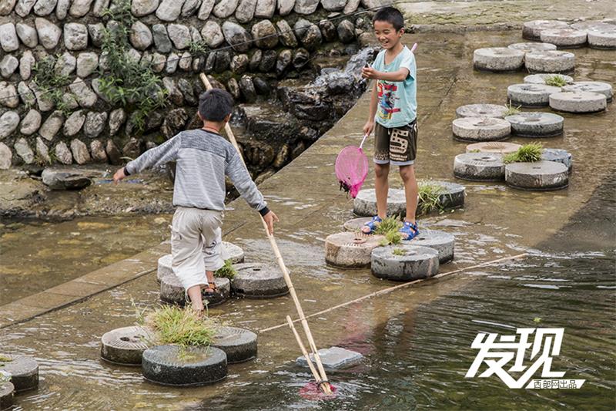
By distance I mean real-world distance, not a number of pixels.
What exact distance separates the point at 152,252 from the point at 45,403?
198 inches

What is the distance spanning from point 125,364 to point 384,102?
3.91 metres

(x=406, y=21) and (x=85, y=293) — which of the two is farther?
(x=406, y=21)

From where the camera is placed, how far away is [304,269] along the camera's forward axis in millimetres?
12907

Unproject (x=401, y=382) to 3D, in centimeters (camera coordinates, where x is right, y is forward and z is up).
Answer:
(46, 934, -86)

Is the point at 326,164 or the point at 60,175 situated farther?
the point at 60,175

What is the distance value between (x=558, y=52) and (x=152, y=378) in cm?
1346

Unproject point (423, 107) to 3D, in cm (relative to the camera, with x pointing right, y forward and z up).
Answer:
(123, 2032, 104)

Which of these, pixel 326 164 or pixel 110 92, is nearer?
pixel 326 164

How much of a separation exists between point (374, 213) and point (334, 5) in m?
10.7

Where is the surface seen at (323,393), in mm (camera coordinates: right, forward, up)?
(75, 9075, -894)

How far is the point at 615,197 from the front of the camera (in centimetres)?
1520

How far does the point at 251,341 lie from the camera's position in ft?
32.8

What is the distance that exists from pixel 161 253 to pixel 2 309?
2.15m

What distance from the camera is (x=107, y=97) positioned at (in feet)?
76.3

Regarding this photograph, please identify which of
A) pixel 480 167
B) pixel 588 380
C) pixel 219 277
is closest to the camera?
pixel 588 380

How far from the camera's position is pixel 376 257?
40.8ft

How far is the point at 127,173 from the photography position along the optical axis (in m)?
10.9

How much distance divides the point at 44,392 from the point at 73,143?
14.3 meters

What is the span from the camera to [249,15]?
79.4 ft

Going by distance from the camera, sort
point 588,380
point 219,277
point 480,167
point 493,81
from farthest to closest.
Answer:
point 493,81
point 480,167
point 219,277
point 588,380

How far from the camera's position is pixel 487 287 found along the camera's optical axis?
11958 mm

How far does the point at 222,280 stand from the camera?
11.9 meters
